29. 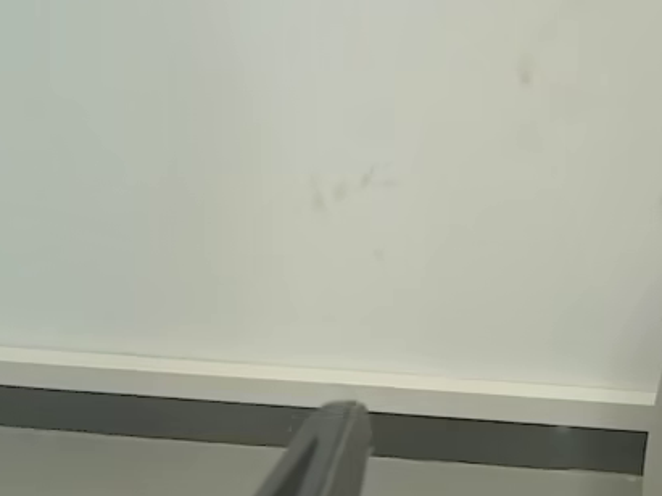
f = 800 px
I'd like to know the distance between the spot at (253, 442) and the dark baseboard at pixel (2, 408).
186 mm
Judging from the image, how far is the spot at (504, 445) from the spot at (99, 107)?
314 mm
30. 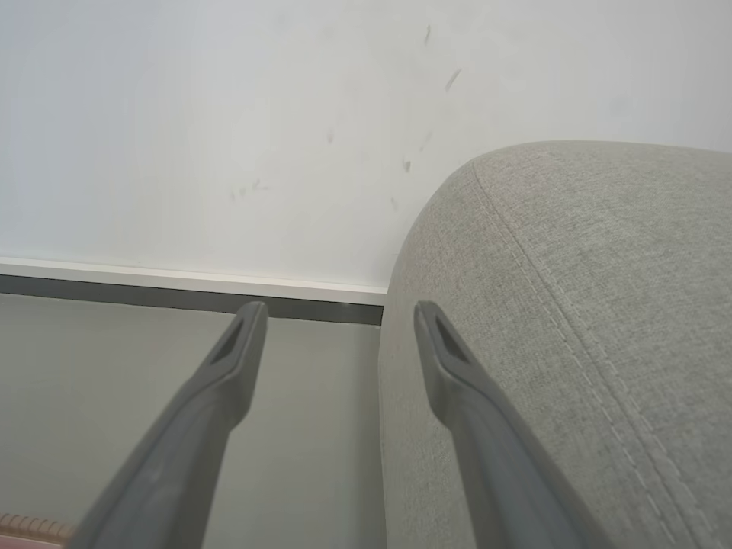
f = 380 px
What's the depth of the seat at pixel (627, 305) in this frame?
130 mm
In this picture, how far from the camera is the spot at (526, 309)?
154 mm
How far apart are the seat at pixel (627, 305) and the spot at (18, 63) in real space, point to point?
572 mm
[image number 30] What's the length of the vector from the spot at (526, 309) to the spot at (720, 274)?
65 mm
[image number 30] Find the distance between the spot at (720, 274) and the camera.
129 mm
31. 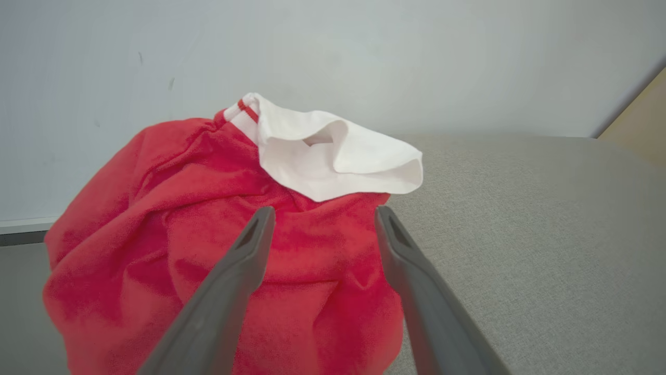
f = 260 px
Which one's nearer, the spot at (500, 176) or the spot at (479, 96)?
the spot at (500, 176)
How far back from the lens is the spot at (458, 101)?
499 mm
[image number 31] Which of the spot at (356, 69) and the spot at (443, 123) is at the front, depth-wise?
the spot at (356, 69)
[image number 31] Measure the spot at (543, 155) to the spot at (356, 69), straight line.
307 mm
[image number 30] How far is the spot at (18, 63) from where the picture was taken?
375 mm
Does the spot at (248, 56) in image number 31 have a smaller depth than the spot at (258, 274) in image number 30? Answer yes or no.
yes
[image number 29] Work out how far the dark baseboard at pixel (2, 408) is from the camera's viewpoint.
627 mm
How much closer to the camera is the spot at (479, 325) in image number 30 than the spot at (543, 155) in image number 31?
166 mm
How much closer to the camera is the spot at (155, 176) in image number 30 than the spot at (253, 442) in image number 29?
127 mm
